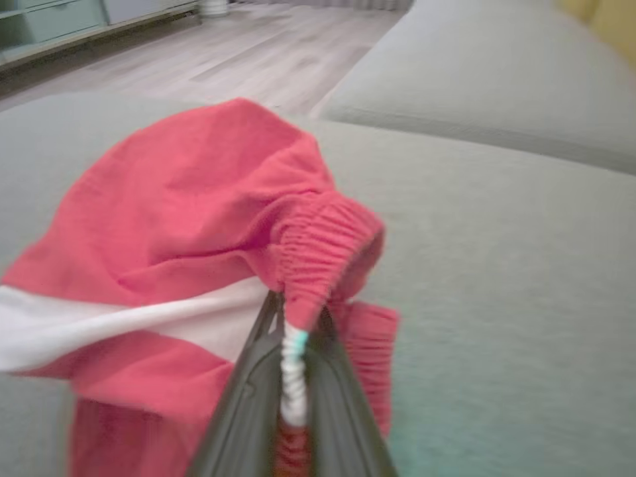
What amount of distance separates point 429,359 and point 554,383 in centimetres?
5.6

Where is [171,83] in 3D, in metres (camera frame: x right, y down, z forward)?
(-0.727, -0.770, 1.616)

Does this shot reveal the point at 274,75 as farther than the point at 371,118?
Yes

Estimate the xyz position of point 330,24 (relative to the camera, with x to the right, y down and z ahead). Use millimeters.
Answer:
(89, -1665, 2661)

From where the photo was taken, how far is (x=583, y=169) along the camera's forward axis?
12.16 inches

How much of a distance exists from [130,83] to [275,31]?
4.200ft

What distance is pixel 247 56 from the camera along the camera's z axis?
77.49 inches

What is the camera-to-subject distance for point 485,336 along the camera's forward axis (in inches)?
6.54

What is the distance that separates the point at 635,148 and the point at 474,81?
0.743ft

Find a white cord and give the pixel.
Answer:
(293,370)

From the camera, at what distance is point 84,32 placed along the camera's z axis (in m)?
1.798

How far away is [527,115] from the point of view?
1.550ft

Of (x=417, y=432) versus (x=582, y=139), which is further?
(x=582, y=139)

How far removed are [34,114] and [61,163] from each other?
188 millimetres

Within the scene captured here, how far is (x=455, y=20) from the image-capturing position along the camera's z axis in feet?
2.828

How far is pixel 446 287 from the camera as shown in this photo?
18.7 cm

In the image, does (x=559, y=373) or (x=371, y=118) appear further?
(x=371, y=118)

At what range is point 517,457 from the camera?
12.8cm
